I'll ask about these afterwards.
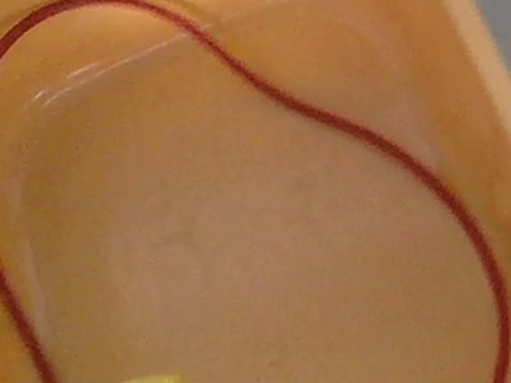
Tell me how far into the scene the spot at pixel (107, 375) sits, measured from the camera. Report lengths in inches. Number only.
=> 8.4
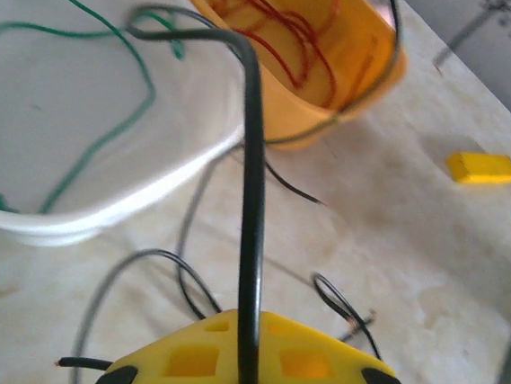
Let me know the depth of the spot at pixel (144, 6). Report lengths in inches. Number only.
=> 9.4
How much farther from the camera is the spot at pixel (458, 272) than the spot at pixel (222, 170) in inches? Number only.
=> 2.2
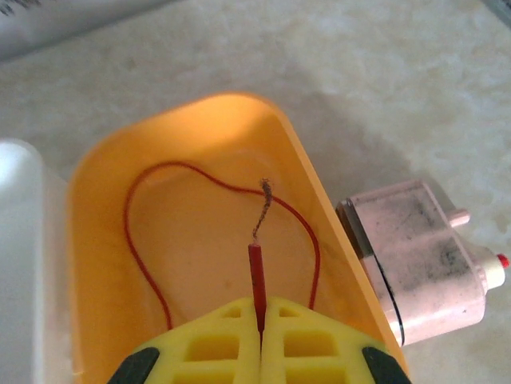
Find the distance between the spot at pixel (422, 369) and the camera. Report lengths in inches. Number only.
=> 7.8
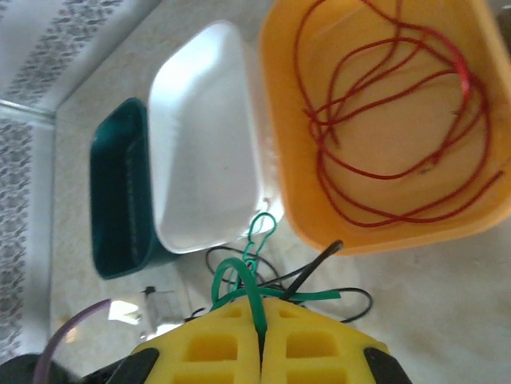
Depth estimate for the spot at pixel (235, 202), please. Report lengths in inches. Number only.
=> 14.9
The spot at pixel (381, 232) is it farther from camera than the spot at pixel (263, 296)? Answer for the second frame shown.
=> Yes
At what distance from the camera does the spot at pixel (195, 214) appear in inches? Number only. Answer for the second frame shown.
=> 9.1
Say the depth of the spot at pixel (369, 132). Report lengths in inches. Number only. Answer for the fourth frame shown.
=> 11.2
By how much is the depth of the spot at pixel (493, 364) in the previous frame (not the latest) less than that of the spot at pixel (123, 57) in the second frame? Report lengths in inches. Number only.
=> 2.5
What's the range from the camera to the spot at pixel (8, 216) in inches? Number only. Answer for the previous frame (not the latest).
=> 11.5
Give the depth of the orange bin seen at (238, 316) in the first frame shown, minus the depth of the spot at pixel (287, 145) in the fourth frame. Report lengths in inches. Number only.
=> -2.8
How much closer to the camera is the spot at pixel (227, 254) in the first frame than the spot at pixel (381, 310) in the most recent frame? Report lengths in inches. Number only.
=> 2.1
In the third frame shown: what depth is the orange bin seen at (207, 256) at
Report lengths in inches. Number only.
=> 9.7
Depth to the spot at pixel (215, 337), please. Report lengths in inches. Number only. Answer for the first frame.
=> 8.2
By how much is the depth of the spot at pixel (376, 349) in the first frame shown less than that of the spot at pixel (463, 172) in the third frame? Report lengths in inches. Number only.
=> 2.1
